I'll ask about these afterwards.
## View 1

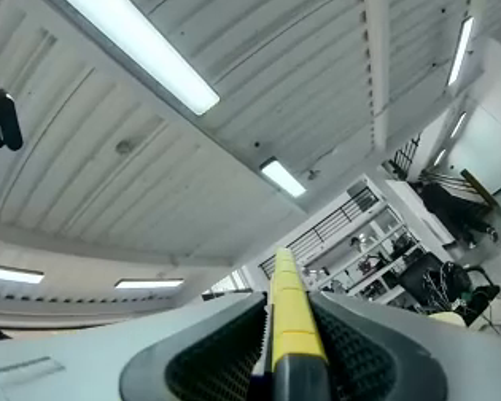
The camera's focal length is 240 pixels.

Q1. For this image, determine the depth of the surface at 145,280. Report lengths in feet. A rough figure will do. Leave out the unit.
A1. 11

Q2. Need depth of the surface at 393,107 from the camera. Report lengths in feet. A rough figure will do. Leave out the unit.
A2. 11

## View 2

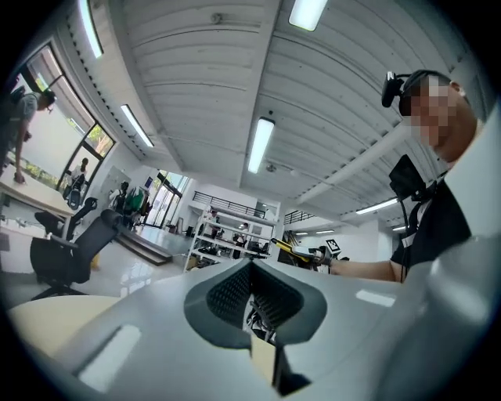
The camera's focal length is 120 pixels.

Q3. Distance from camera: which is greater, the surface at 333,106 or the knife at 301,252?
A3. surface at 333,106

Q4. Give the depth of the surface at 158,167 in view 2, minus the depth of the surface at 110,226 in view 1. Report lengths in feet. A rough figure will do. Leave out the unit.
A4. 3

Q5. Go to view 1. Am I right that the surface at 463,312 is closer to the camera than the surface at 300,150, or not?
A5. Yes.

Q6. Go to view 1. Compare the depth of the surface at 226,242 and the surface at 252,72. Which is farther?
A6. surface at 226,242

